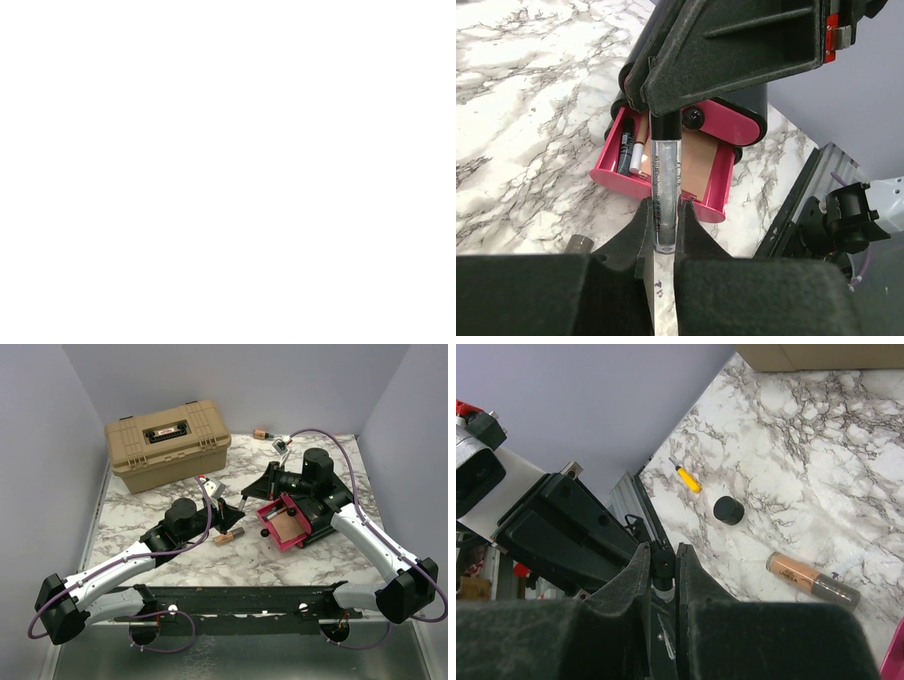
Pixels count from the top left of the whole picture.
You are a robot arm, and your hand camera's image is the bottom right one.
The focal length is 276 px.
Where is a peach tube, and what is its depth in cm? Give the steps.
Position in the image: (802, 576)
Edges: (806, 593), (818, 571)
Size in pixels = sqrt((818 - 806)**2 + (593 - 571)**2) = 25 px
Real size ~ 3.2 cm
Distance from the camera = focal length * real size / size in pixels = 276 * 3.2 / 25 = 35.3 cm
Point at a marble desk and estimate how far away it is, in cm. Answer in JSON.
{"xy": [820, 449], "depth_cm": 42.4}
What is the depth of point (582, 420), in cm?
67.3
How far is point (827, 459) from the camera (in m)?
0.41
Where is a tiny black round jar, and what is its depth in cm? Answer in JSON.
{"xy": [728, 510], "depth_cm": 47.0}
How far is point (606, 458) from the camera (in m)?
0.76
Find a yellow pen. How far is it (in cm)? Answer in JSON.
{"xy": [687, 479], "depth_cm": 59.4}
